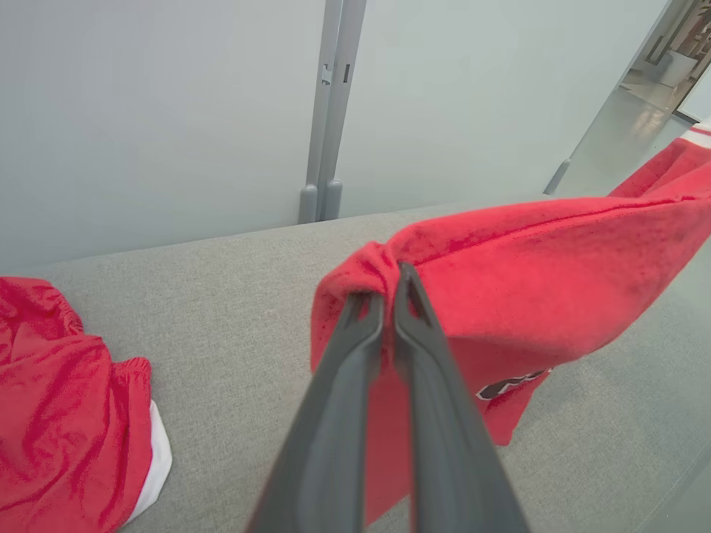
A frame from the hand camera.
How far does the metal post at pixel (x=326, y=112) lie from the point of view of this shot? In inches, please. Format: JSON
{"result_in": 28.4}
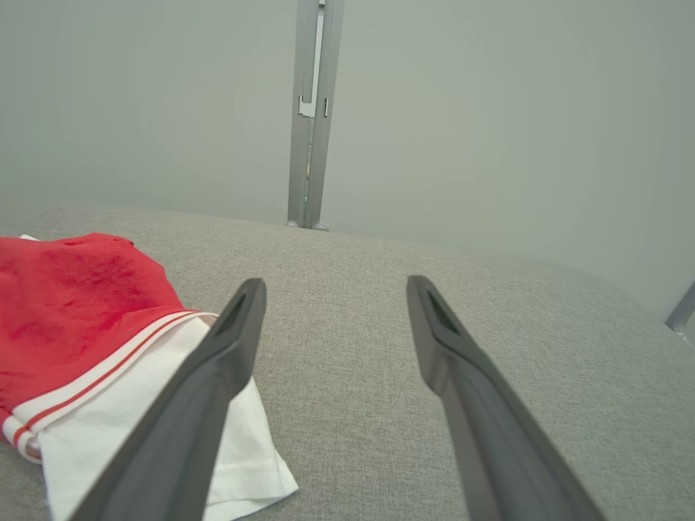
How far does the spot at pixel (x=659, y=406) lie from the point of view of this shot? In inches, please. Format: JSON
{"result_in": 11.4}
